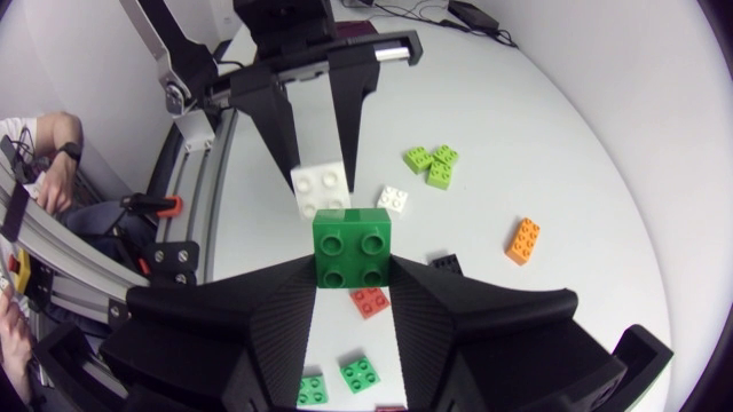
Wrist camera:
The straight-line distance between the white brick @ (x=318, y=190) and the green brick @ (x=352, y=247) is 1.9 inches.
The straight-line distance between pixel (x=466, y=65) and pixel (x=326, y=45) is 22.9 inches.
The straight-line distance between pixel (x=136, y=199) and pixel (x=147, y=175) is 54.3 inches.
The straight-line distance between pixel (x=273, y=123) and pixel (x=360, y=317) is 8.7 inches.
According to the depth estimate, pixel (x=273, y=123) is 5.9 inches from the camera.
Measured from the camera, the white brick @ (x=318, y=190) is 5.8 inches away.
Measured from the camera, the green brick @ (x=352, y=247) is 4.3 inches away.
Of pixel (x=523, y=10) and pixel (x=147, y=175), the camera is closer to pixel (x=523, y=10).
